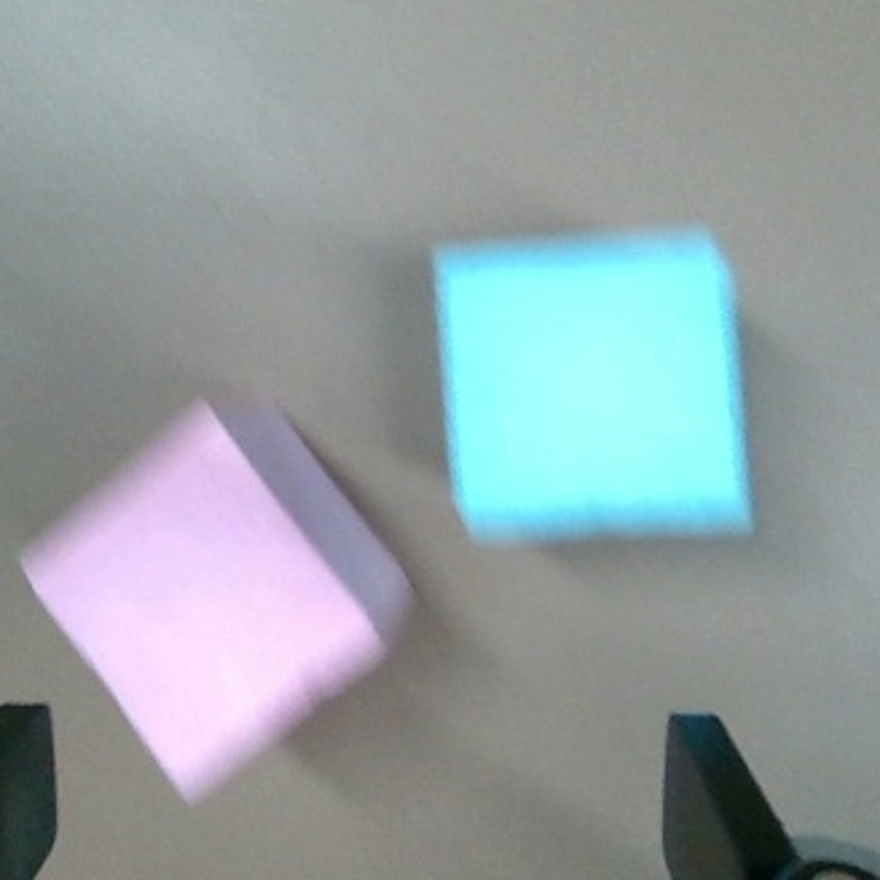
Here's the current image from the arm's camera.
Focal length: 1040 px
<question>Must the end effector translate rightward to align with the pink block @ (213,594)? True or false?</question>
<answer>False.</answer>
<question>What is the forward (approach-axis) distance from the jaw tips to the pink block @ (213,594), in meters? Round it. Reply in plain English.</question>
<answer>The fingertips would come level with the pink block @ (213,594) after a forward move of 0.07m.</answer>
